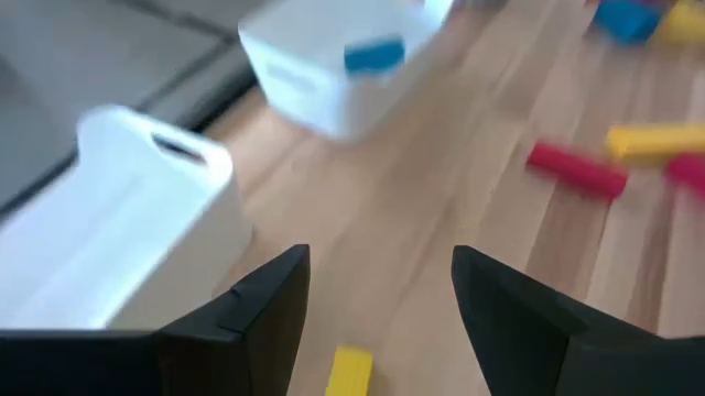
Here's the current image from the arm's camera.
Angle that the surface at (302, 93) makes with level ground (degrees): 87
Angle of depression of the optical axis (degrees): 55
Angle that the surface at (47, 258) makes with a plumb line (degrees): 7
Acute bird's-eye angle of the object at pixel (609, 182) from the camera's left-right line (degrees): 34
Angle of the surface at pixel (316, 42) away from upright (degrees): 4
